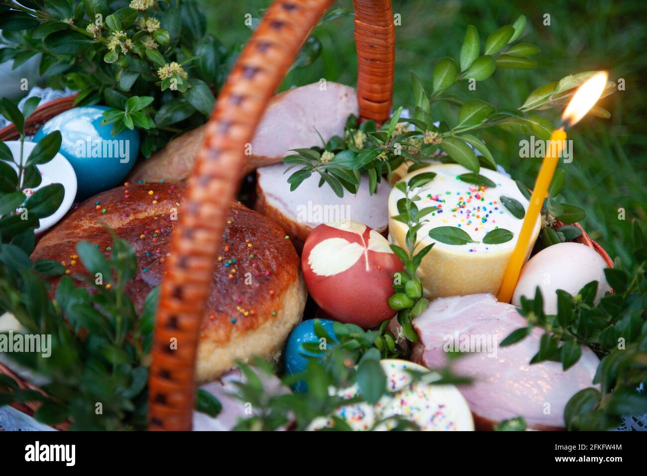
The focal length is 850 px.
the golden brown bread crust located at (228, 296) camera distance - 15.4 in
camera-to-red egg with leaf print located at (350, 272) distance - 15.9 in
depth reading for the blue dyed egg located at (93, 148) - 17.9 in
the boxwood sprig located at (440, 134) z distance from camera - 17.4 in
the yellow candle located at (545, 178) or the sliced ham located at (269, 136) in front - the yellow candle
closer one (point (43, 339), point (125, 213)) - point (43, 339)
point (286, 311) camera range - 16.2 in
point-to-point distance the boxwood sprig located at (440, 134)–the red egg with leaf print located at (350, 272) - 3.7 in
